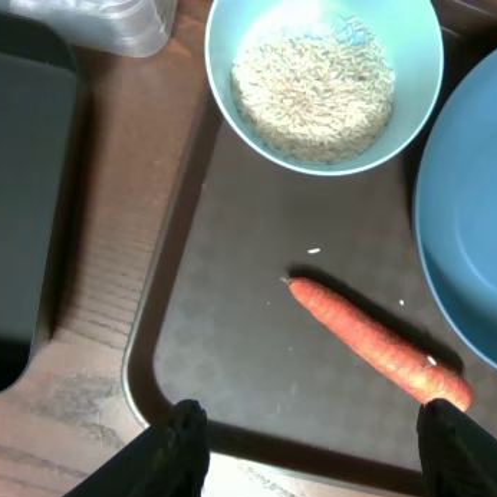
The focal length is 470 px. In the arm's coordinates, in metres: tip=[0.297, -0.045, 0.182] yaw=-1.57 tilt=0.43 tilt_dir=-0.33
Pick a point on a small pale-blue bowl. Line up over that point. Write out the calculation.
Small pale-blue bowl: pixel (424, 72)
Going straight down, the gripper lands at: (262, 299)
Gap right in the image: about 0.082 m
Gap up in the image: about 0.125 m
Image right, in the arm's axes = (cos(yaw), sin(yaw)) = (cos(-1.57), sin(-1.57)) = (0.001, -1.000)
Image up, in the arm's axes = (-sin(yaw), cos(yaw)) = (1.000, 0.001)
Move = gap right * image right + gap up * image up = 0.082 * (0.001, -1.000) + 0.125 * (1.000, 0.001) = (0.125, -0.082) m
Target = tip + move = (0.297, -0.045) + (0.125, -0.082) = (0.422, -0.127) m
Distance to move = sqrt(0.125^2 + (-0.082)^2) = 0.149 m
Lined up before the move (within 0.02 m)? 0.149 >= 0.02, so no
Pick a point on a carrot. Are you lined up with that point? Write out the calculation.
Carrot: pixel (378, 342)
Going straight down, the gripper lands at: (262, 299)
Gap right in the image: about 0.065 m
Gap up in the image: about -0.023 m
Image right, in the arm's axes = (cos(yaw), sin(yaw)) = (cos(-1.57), sin(-1.57)) = (0.001, -1.000)
Image up, in the arm's axes = (-sin(yaw), cos(yaw)) = (1.000, 0.001)
Move = gap right * image right + gap up * image up = 0.065 * (0.001, -1.000) + (-0.023) * (1.000, 0.001) = (-0.023, -0.065) m
Target = tip + move = (0.297, -0.045) + (-0.023, -0.065) = (0.274, -0.110) m
Distance to move = sqrt((-0.023)^2 + (-0.065)^2) = 0.069 m
Lined up (within 0.02 m)? 0.069 >= 0.02, so no
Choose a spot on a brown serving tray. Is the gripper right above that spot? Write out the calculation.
Brown serving tray: pixel (223, 377)
Going straight down, the gripper lands at: (262, 299)
Gap right in the image: about -0.024 m
Gap up in the image: about -0.048 m
Image right, in the arm's axes = (cos(yaw), sin(yaw)) = (cos(-1.57), sin(-1.57)) = (0.001, -1.000)
Image up, in the arm's axes = (-sin(yaw), cos(yaw)) = (1.000, 0.001)
Move = gap right * image right + gap up * image up = -0.024 * (0.001, -1.000) + (-0.048) * (1.000, 0.001) = (-0.048, 0.024) m
Target = tip + move = (0.297, -0.045) + (-0.048, 0.024) = (0.249, -0.021) m
Distance to move = sqrt((-0.048)^2 + 0.024^2) = 0.054 m
Lined up (within 0.02 m)? 0.054 >= 0.02, so no
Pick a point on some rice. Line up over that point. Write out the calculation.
Rice: pixel (313, 94)
Going straight down, the gripper lands at: (262, 299)
Gap right in the image: about 0.026 m
Gap up in the image: about 0.117 m
Image right, in the arm's axes = (cos(yaw), sin(yaw)) = (cos(-1.57), sin(-1.57)) = (0.001, -1.000)
Image up, in the arm's axes = (-sin(yaw), cos(yaw)) = (1.000, 0.001)
Move = gap right * image right + gap up * image up = 0.026 * (0.001, -1.000) + 0.117 * (1.000, 0.001) = (0.117, -0.026) m
Target = tip + move = (0.297, -0.045) + (0.117, -0.026) = (0.414, -0.071) m
Distance to move = sqrt(0.117^2 + (-0.026)^2) = 0.120 m
Lined up before the move (within 0.02 m)? 0.120 >= 0.02, so no
